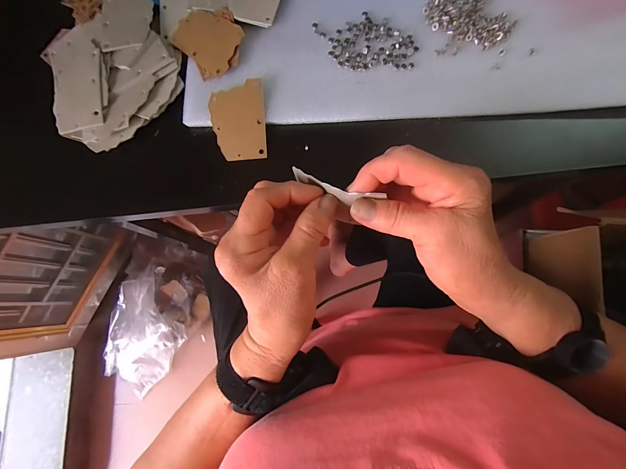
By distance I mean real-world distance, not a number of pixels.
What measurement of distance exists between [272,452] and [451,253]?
17.7 cm

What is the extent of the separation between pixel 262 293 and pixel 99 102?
0.27 m

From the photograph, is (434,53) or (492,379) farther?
(434,53)

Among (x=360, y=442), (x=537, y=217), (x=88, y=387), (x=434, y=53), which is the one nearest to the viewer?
(x=360, y=442)

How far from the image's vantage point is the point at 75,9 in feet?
1.15

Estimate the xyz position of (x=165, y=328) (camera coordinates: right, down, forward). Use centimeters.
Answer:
(-46.1, 29.8, 92.8)

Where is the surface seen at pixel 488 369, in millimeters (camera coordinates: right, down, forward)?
(131, 101, 213)

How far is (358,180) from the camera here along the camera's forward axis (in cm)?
20.9

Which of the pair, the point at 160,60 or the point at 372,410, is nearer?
the point at 372,410

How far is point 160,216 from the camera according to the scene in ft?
2.13

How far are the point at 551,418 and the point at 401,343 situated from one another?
0.394ft

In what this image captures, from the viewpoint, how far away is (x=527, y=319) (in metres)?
0.20

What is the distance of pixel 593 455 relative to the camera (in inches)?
6.18

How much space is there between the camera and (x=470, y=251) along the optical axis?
0.592ft

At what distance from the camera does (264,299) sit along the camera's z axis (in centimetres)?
19.9

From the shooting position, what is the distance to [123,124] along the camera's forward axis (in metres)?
0.31

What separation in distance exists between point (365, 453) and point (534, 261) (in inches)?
17.44

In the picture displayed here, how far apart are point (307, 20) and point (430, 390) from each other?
0.36 m

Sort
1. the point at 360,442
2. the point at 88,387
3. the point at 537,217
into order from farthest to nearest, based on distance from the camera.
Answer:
1. the point at 88,387
2. the point at 537,217
3. the point at 360,442

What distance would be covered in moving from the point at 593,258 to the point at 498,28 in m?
0.33

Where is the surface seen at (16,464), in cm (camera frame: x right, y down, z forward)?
(-85.3, 66.6, 85.1)

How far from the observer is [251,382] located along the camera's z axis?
0.732 feet

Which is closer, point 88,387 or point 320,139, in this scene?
point 320,139
